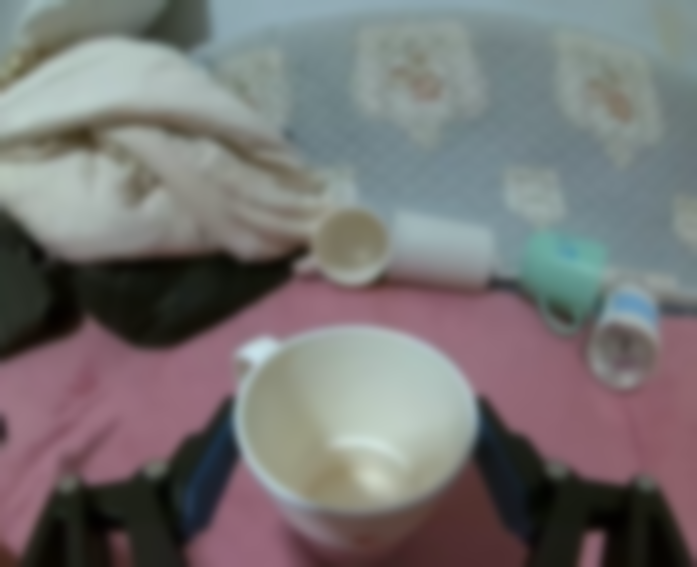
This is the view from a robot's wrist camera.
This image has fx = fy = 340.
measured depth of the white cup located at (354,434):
147 mm
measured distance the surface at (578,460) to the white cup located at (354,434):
185 mm
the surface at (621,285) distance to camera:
271 mm
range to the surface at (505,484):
73 mm
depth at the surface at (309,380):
129 mm
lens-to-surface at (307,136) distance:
484 mm
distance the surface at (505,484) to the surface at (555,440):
188 mm
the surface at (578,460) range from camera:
186 mm
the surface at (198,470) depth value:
71 mm
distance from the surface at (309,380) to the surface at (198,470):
64 mm
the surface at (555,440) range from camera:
204 mm
